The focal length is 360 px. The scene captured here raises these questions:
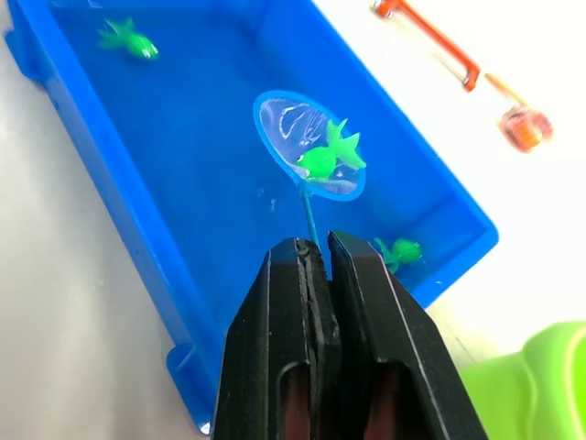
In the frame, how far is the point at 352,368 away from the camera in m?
0.060

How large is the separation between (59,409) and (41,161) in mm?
124

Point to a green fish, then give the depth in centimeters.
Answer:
[328, 154], 19.9 centimeters

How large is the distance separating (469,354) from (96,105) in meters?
0.279

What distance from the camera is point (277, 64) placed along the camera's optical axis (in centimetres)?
30.5

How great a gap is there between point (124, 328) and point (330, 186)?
123 millimetres

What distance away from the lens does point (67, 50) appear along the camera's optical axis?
0.537ft

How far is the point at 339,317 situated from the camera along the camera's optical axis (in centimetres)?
6.8

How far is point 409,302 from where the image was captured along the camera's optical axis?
6.5cm

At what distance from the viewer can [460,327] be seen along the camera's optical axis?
0.859 feet

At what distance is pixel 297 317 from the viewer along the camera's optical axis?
6.1 centimetres

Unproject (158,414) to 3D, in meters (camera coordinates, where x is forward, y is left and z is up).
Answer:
(0.157, 0.060, -0.087)

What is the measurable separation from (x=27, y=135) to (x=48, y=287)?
3.50 inches

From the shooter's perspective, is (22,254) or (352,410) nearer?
(352,410)

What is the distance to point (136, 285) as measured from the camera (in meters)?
0.179

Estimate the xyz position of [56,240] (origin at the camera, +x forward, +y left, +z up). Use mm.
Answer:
(176, 118, -11)

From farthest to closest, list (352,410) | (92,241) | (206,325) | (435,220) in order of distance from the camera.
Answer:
(435,220) → (92,241) → (206,325) → (352,410)

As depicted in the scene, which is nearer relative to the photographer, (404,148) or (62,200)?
(62,200)

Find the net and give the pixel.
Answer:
(308,143)
